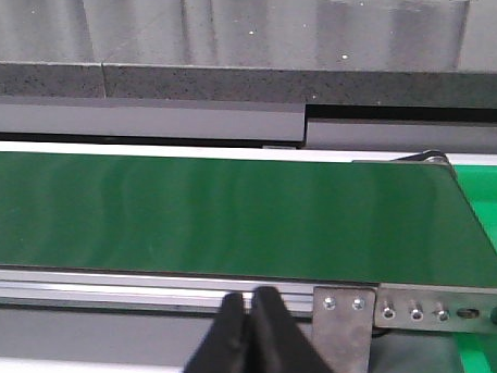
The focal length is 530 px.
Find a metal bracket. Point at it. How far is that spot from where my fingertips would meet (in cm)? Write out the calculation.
Where the fingertips would meet: at (256, 330), depth ≈ 11.7 cm
Metal bracket: at (344, 310), depth ≈ 29.2 cm
Forward = object depth − fingertip depth = 29.2 − 11.7 = 17.5 cm
Right of the fingertips ≈ 4.9 cm
Down from the fingertips ≈ 3.6 cm
Distance = √(forward² + right² + down²) = √(17.5² + 4.9² + 3.6²) = 18.5 cm
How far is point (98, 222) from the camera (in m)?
0.346
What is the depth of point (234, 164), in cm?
41.3
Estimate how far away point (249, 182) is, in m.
0.389
